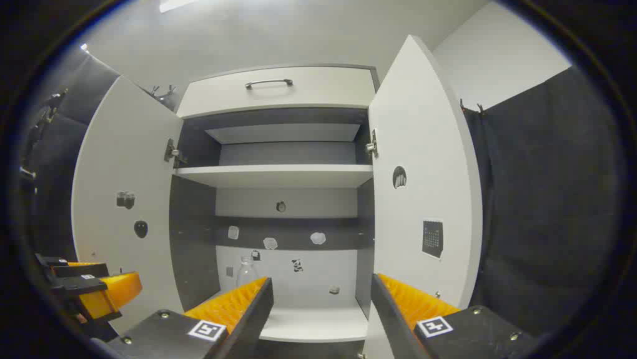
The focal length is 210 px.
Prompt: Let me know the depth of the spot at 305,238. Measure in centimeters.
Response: Approximately 64.7 cm

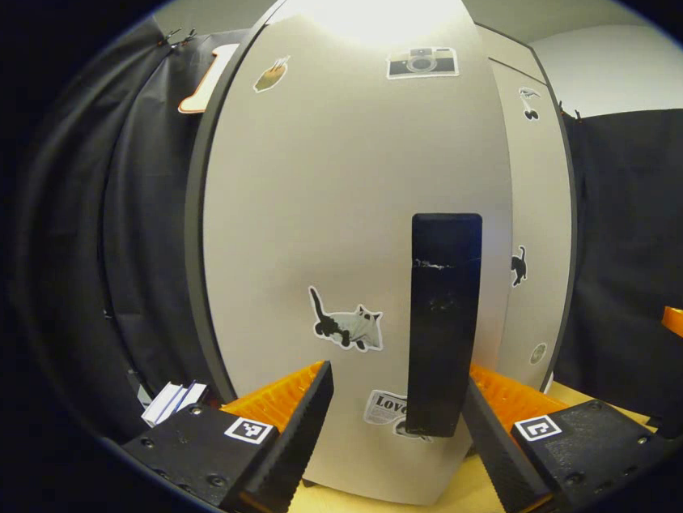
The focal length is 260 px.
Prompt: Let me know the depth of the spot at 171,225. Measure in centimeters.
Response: Approximately 49.7 cm

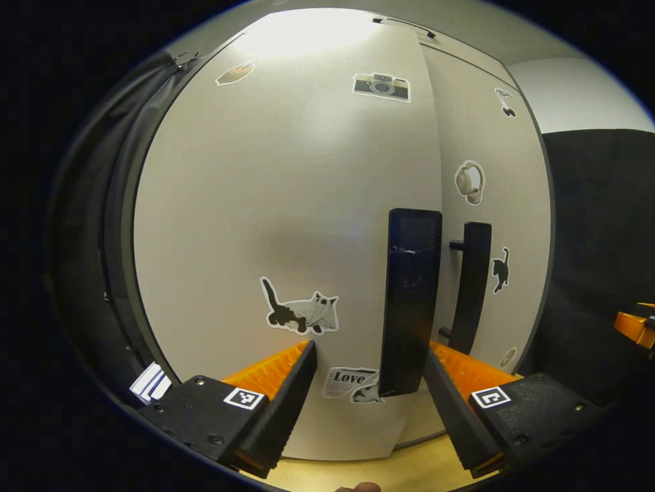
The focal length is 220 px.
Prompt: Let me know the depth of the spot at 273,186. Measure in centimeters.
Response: Approximately 13.2 cm

